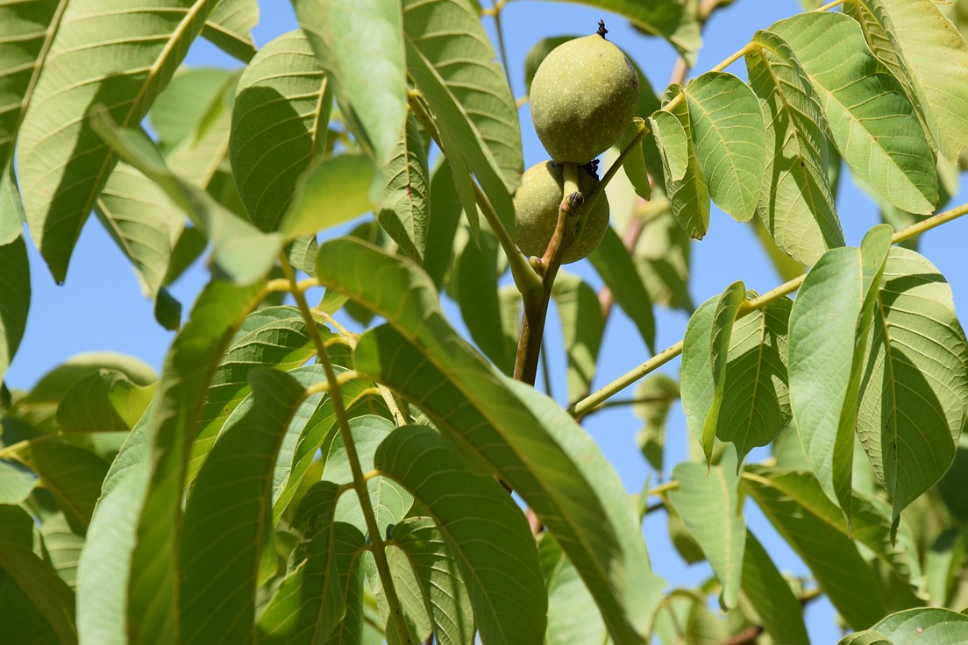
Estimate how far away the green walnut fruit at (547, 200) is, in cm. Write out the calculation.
Edges: (560, 167), (560, 261)
True span ~ 3.5 cm
Span in the image = 261 - 167 = 94 px
Focal length ~ 4740 px
Depth = focal length * true span / span in the image = 4740 * 3.5 / 94 = 176.5 cm
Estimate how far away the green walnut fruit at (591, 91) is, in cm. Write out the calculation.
Edges: (583, 36), (583, 164)
True span ~ 4.6 cm
Span in the image = 164 - 36 = 128 px
Depth = focal length * true span / span in the image = 4740 * 4.6 / 128 = 170.3 cm
